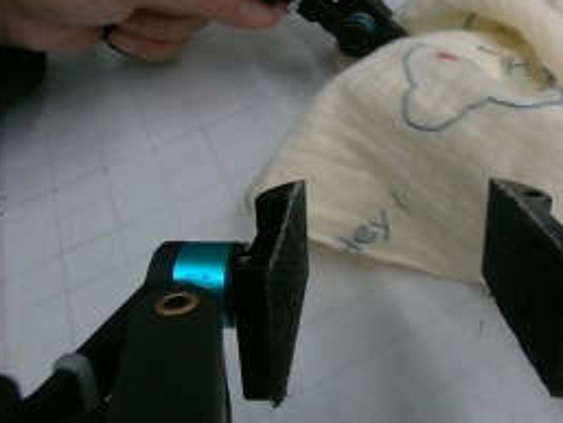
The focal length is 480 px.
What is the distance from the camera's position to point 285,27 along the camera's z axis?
0.278m

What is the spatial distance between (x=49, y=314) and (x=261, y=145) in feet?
0.351

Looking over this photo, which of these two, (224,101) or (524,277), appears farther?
(224,101)

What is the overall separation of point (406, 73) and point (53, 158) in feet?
0.594

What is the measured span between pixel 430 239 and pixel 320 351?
0.052 m

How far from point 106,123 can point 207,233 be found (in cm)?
9.9

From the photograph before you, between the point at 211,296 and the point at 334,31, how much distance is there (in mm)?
169

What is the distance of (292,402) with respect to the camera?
148 millimetres

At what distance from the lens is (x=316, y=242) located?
18.1 centimetres

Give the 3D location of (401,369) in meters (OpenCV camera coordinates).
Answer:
(0.038, 0.049, 0.146)

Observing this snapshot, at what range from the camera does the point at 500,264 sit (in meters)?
0.090

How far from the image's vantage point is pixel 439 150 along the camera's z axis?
0.140 meters

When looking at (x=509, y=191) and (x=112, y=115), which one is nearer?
(x=509, y=191)

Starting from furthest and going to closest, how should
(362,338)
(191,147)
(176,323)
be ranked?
(191,147) > (362,338) > (176,323)

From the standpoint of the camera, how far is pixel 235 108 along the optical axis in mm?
241

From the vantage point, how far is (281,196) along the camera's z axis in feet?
0.319

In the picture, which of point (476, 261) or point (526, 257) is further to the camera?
point (476, 261)

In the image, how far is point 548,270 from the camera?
7.1cm

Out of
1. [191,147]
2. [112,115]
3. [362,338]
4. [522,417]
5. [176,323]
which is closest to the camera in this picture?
[176,323]

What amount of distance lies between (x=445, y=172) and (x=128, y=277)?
125mm

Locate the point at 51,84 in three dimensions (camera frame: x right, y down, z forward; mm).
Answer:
(-129, -73, 290)

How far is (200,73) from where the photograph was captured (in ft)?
0.872

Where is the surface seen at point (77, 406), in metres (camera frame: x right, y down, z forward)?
(-0.026, 0.025, 0.067)
